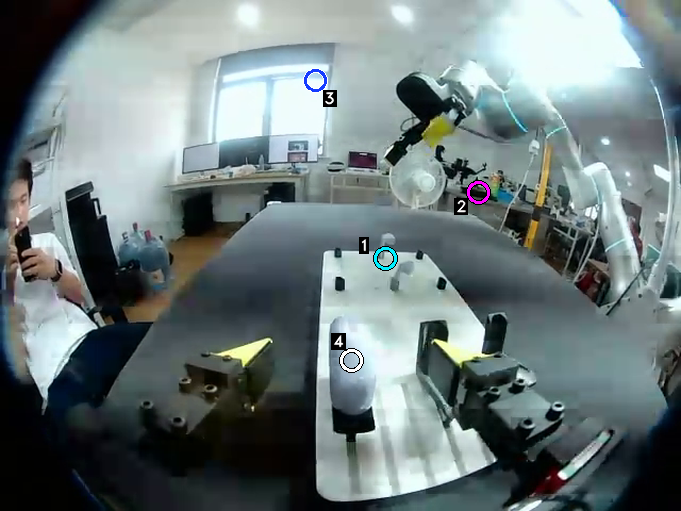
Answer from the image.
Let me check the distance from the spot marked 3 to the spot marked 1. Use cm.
Looks like 294 centimetres.
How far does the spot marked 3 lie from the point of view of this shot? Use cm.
Close to 213 centimetres.
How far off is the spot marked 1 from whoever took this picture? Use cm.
The depth is 32 centimetres.
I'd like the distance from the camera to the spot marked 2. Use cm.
About 150 centimetres from the camera.
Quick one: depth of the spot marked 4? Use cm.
Roughly 9 centimetres from the viewpoint.
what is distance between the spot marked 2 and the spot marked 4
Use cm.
Around 182 centimetres.
